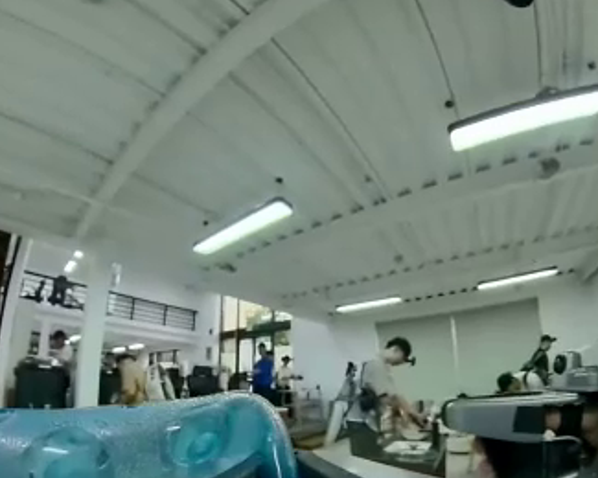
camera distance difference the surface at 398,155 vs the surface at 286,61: 0.69 meters
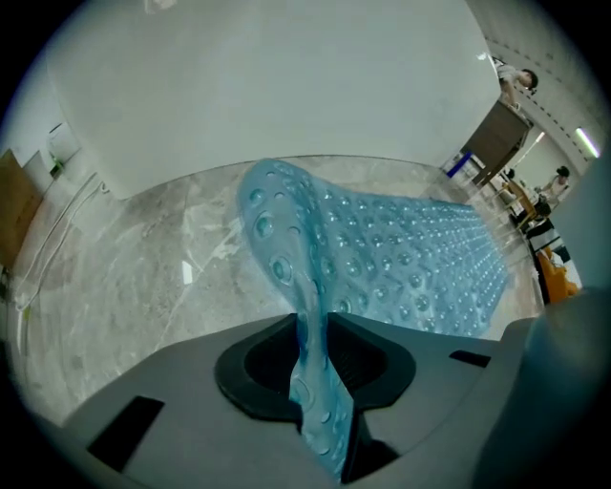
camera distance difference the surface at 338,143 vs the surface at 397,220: 0.05 meters
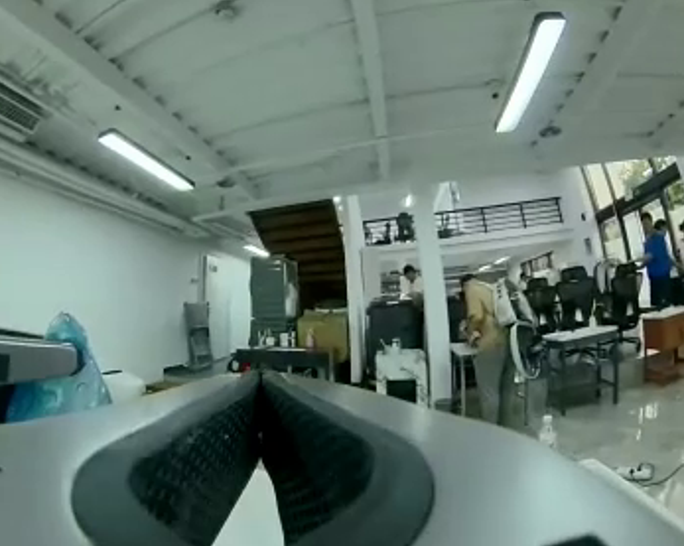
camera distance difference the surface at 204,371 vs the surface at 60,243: 2.10 meters
